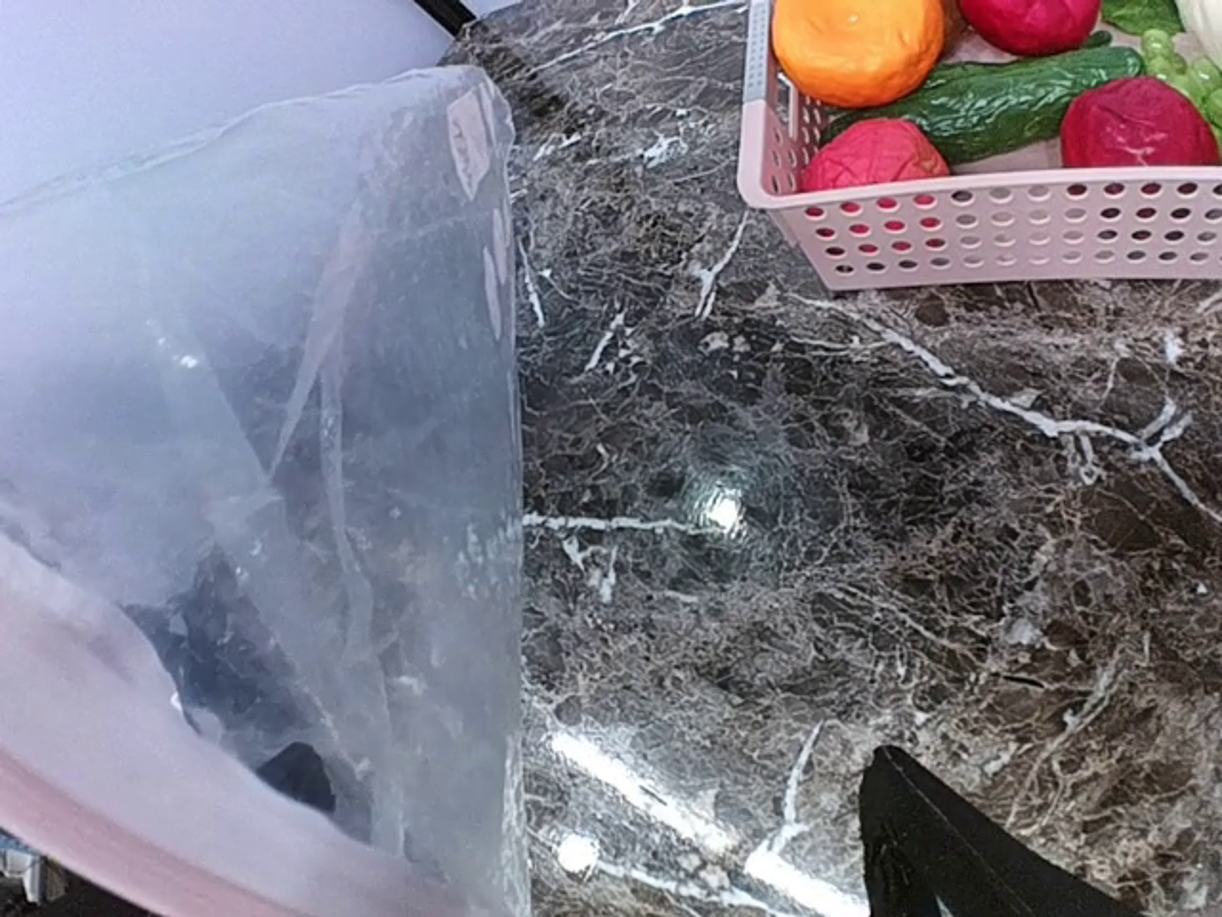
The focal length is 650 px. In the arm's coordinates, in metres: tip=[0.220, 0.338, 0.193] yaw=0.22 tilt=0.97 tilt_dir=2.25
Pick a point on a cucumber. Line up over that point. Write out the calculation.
Cucumber: pixel (999, 109)
Going straight down, the gripper lands at: (843, 731)
Error right in the picture ≈ 0.129 m
Error up in the picture ≈ 0.243 m
Picture right, in the arm's axes = (cos(yaw), sin(yaw)) = (cos(0.22), sin(0.22)) = (0.976, 0.218)
Picture up, in the arm's axes = (-sin(yaw), cos(yaw)) = (-0.218, 0.976)
Move = error right × picture right + error up × picture up = 0.129 × (0.976, 0.218) + 0.243 × (-0.218, 0.976) = (0.073, 0.265) m
Target = tip + move = (0.220, 0.338) + (0.073, 0.265) = (0.293, 0.603) m
Length of the move = √(0.073² + 0.265²) = 0.275 m
Lined up already (within 0.02 m)? 0.275 ≥ 0.02, so no
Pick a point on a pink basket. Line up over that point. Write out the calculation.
Pink basket: pixel (1054, 224)
Going straight down, the gripper lands at: (843, 731)
Error right in the picture ≈ 0.125 m
Error up in the picture ≈ 0.170 m
Picture right, in the arm's axes = (cos(yaw), sin(yaw)) = (cos(0.22), sin(0.22)) = (0.976, 0.218)
Picture up, in the arm's axes = (-sin(yaw), cos(yaw)) = (-0.218, 0.976)
Move = error right × picture right + error up × picture up = 0.125 × (0.976, 0.218) + 0.170 × (-0.218, 0.976) = (0.085, 0.193) m
Target = tip + move = (0.220, 0.338) + (0.085, 0.193) = (0.305, 0.531) m
Length of the move = √(0.085² + 0.193²) = 0.211 m
Lined up already (within 0.02 m)? 0.211 ≥ 0.02, so no
